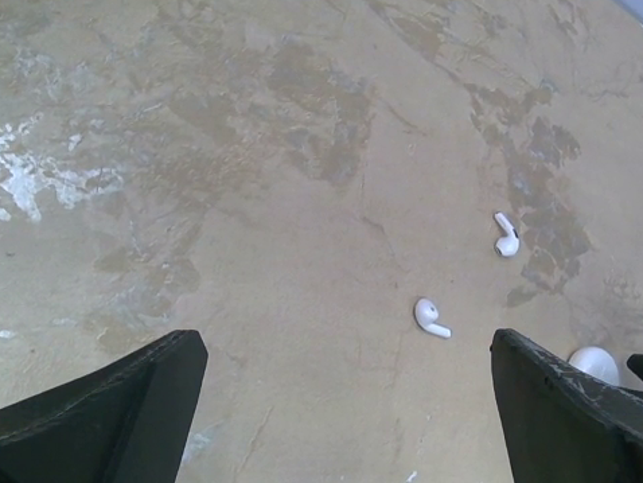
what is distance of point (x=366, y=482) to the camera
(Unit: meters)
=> 0.299m
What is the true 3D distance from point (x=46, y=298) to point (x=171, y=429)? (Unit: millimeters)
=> 149mm
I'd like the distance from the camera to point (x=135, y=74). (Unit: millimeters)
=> 282mm
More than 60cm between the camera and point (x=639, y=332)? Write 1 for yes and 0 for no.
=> 0
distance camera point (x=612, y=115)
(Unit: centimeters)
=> 47.1cm
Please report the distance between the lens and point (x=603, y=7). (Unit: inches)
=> 19.5in
